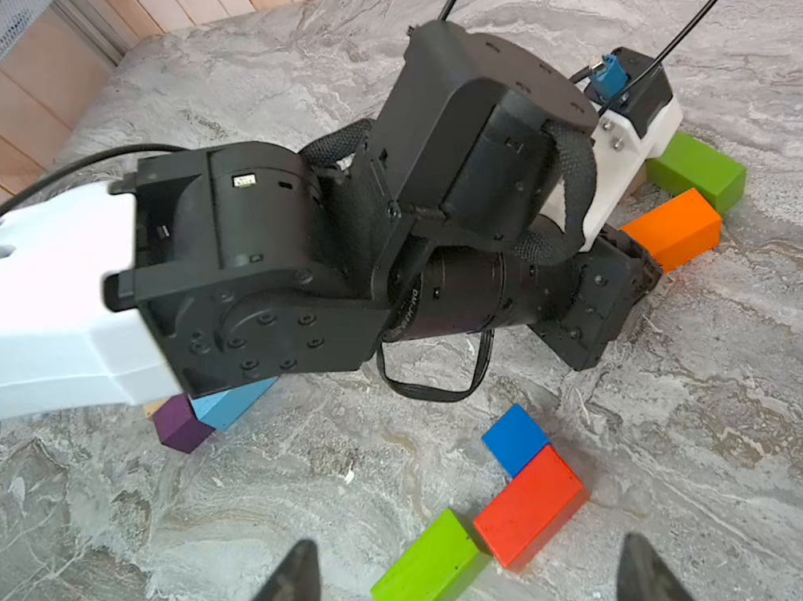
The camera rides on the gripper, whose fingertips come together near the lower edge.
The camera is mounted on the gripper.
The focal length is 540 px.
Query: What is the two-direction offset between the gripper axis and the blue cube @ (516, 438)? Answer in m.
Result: right: 0.024, down: 0.139
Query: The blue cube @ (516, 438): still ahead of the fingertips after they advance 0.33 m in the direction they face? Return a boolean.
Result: false
